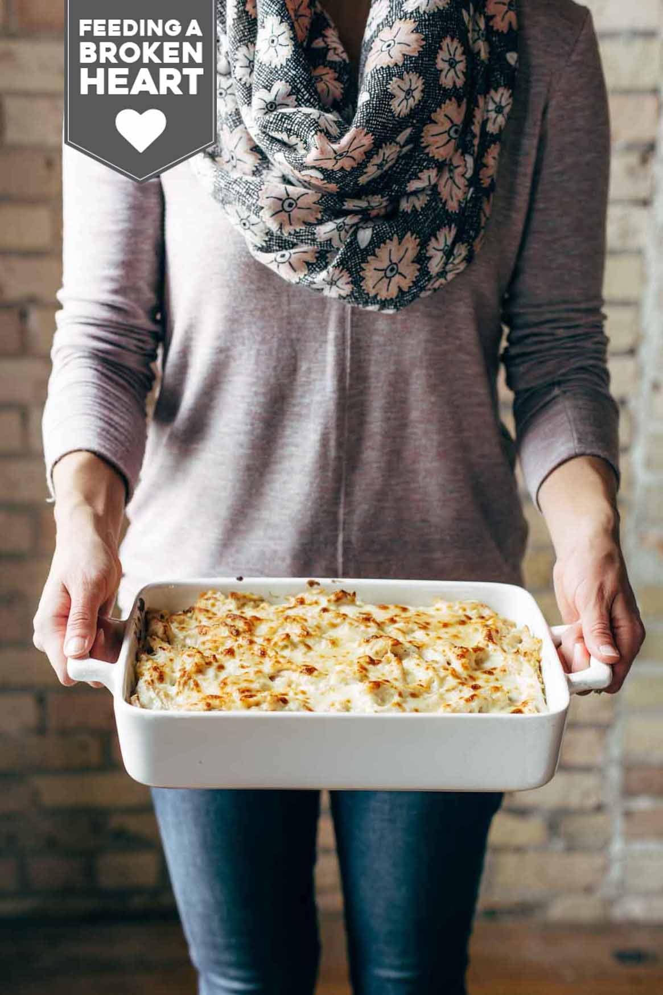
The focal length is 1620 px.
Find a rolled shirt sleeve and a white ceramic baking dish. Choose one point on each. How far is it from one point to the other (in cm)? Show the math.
Rolled shirt sleeve: pixel (563, 284), depth ~ 136.6 cm
White ceramic baking dish: pixel (342, 732), depth ~ 109.6 cm
Gap in the image plane ~ 38.7 cm
Depth gap = 136.6 - 109.6 = 27.0 cm
Total distance = sqrt(gap in the image plane**2 + depth gap**2) = sqrt(38.7**2 + 27.0**2) = 47.2 cm
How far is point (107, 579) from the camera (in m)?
1.193
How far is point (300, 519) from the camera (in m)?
1.352
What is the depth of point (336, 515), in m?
1.358
